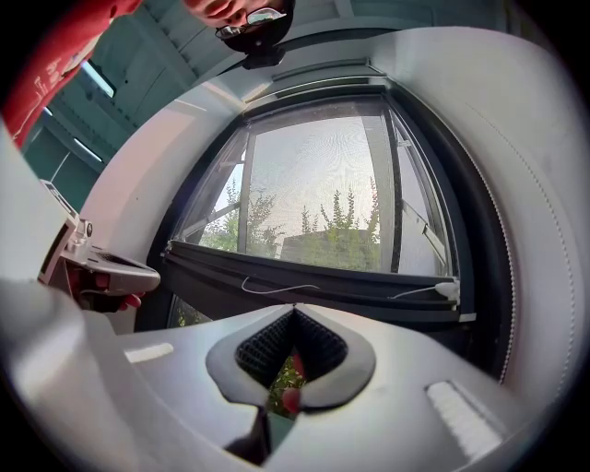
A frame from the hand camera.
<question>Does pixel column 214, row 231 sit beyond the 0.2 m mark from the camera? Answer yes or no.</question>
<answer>yes</answer>
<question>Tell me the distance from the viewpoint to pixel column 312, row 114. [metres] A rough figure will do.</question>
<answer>Pixel column 312, row 114 sits about 0.52 m away.</answer>
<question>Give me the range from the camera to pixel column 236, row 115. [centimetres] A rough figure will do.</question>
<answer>I'd estimate 57 cm.</answer>
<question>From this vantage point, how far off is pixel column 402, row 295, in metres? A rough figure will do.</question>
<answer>It's about 0.14 m away.</answer>
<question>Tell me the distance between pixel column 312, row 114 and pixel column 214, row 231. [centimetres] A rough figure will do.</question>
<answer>Around 69 cm, point to point.</answer>
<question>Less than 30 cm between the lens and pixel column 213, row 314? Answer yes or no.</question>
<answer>yes</answer>
